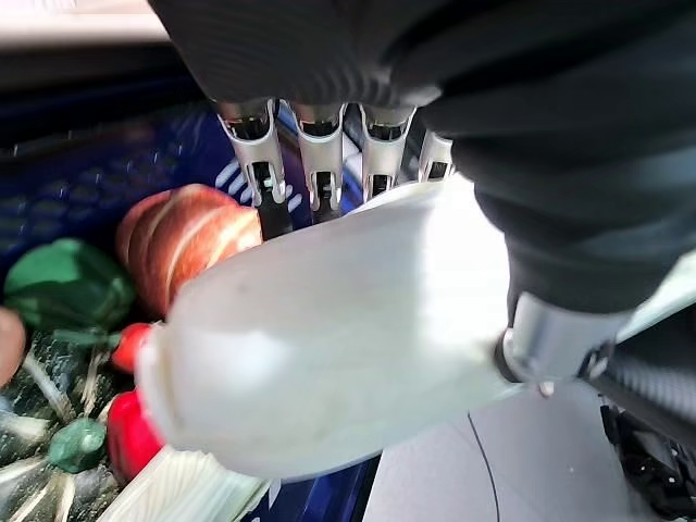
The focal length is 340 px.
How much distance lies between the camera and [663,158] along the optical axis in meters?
0.04

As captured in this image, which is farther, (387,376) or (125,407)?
(125,407)

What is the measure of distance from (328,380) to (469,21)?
0.09m

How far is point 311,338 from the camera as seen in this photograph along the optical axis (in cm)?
10.8

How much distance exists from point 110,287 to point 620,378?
0.34m

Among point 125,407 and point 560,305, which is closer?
point 560,305

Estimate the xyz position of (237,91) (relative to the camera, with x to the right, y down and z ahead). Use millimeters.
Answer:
(-26, -43, 77)

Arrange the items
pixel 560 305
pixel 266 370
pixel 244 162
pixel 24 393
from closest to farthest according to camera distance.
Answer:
pixel 560 305, pixel 266 370, pixel 244 162, pixel 24 393

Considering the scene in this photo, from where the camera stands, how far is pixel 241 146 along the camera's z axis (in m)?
0.12

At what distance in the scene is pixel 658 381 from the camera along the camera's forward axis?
4.60 inches

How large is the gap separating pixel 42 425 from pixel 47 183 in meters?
0.19

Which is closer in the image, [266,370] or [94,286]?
[266,370]

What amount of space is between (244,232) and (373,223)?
226mm

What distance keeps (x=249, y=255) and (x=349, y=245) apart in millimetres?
37

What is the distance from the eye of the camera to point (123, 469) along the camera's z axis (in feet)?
0.91

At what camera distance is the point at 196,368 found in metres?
0.10

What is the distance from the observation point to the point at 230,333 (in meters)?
0.11

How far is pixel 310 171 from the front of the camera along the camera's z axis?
0.14 meters

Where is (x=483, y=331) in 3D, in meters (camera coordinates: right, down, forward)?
(0.042, 0.016, 0.110)

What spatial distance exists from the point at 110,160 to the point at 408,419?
0.942 ft

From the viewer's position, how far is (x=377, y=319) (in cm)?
11.1

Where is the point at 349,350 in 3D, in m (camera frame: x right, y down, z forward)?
(-0.002, 0.022, 0.108)

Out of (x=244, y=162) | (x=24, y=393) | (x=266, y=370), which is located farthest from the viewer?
(x=24, y=393)
